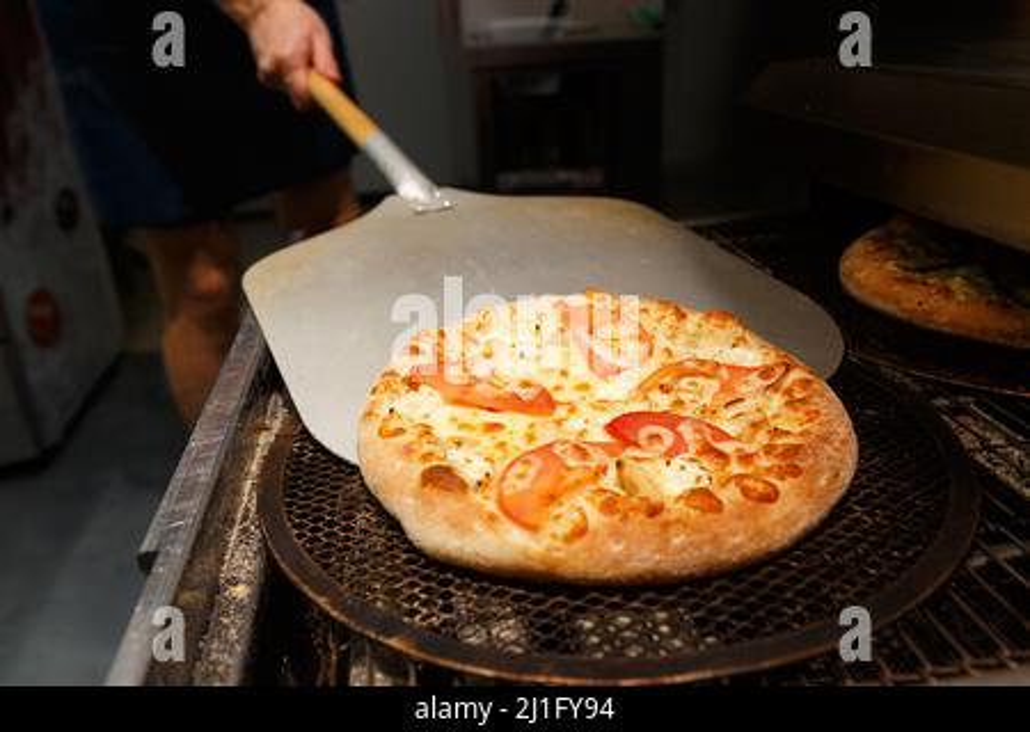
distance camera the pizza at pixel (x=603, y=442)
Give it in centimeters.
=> Maybe 76.1 centimeters.
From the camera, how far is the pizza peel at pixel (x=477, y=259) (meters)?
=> 0.955 meters, roughly.
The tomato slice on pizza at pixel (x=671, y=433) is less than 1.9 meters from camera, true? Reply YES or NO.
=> YES.
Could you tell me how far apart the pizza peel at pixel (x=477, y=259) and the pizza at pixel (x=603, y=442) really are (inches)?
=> Roughly 9.3 inches in a straight line.
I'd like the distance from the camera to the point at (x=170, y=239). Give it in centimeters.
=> Approximately 121.0 centimeters.
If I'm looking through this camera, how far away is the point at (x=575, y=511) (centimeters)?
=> 69.9 centimeters, roughly.
